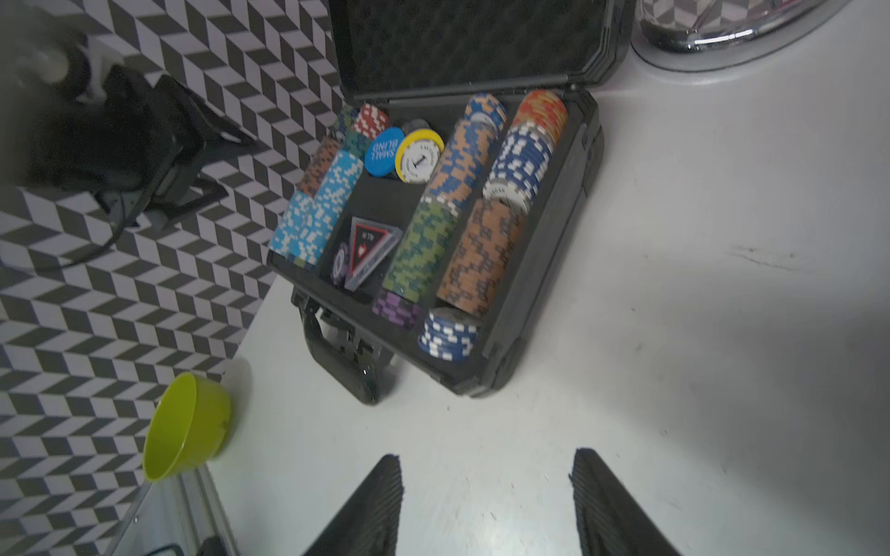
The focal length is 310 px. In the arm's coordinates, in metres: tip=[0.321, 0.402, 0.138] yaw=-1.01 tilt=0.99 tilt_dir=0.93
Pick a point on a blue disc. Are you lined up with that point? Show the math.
Blue disc: at (381, 153)
Spot straight below the gripper: (560, 452)
Offset right in the picture ~ -0.135 m
Offset up in the picture ~ 0.257 m
Picture right, in the arm's axes = (cos(yaw), sin(yaw)) = (cos(-1.01), sin(-1.01)) = (0.532, -0.847)
Picture up, in the arm's axes = (-sin(yaw), cos(yaw)) = (0.847, 0.532)
Move = offset right * picture right + offset up * picture up = -0.135 * (0.532, -0.847) + 0.257 * (0.847, 0.532) = (0.146, 0.251) m
New position = tip + move = (0.321, 0.402) + (0.146, 0.251) = (0.467, 0.653) m
Length of the move = sqrt(0.146**2 + 0.251**2) = 0.290 m
Lined up (within 0.02 m)? 0.290 >= 0.02, so no
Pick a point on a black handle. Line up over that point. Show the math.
Black handle: at (350, 365)
Spot straight below the gripper: (560, 452)
Offset right in the picture ~ -0.183 m
Offset up in the picture ~ 0.064 m
Picture right, in the arm's axes = (cos(yaw), sin(yaw)) = (cos(-1.01), sin(-1.01)) = (0.532, -0.847)
Picture up, in the arm's axes = (-sin(yaw), cos(yaw)) = (0.847, 0.532)
Move = offset right * picture right + offset up * picture up = -0.183 * (0.532, -0.847) + 0.064 * (0.847, 0.532) = (-0.043, 0.189) m
New position = tip + move = (0.321, 0.402) + (-0.043, 0.189) = (0.278, 0.591) m
Length of the move = sqrt((-0.043)**2 + 0.189**2) = 0.194 m
Lined up to begin with (within 0.02 m)? 0.194 >= 0.02, so no
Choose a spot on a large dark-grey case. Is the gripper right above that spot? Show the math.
Large dark-grey case: at (422, 53)
Spot straight below the gripper: (560, 452)
Offset right in the picture ~ -0.074 m
Offset up in the picture ~ 0.328 m
Picture right, in the arm's axes = (cos(yaw), sin(yaw)) = (cos(-1.01), sin(-1.01)) = (0.532, -0.847)
Picture up, in the arm's axes = (-sin(yaw), cos(yaw)) = (0.847, 0.532)
Move = offset right * picture right + offset up * picture up = -0.074 * (0.532, -0.847) + 0.328 * (0.847, 0.532) = (0.238, 0.237) m
New position = tip + move = (0.321, 0.402) + (0.238, 0.237) = (0.559, 0.639) m
Length of the move = sqrt(0.238**2 + 0.237**2) = 0.336 m
Lined up (within 0.02 m)? 0.336 >= 0.02, so no
